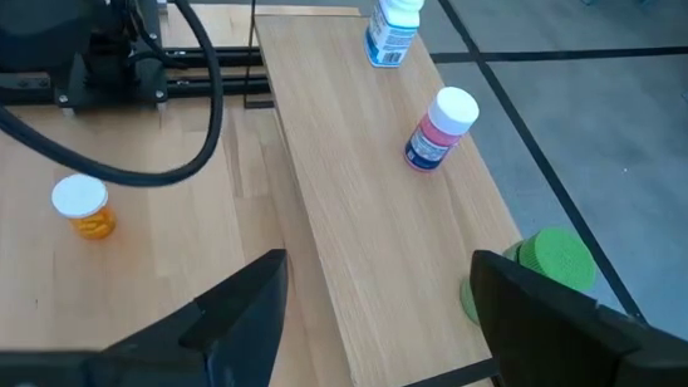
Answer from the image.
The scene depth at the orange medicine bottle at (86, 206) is 14.7 inches.
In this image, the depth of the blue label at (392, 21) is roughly 16.1 inches.
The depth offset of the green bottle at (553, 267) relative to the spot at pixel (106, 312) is -5.5 inches.
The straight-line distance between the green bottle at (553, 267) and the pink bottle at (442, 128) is 5.8 inches.
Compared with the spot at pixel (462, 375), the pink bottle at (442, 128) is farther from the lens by 3.3 inches.
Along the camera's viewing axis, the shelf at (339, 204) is 13.7 inches out.
